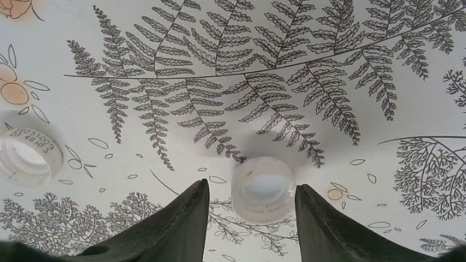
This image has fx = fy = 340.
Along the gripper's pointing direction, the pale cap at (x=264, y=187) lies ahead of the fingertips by 0.5 cm.
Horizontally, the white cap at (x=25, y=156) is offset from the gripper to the left.
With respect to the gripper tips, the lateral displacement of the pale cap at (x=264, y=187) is 0.6 cm to the right.
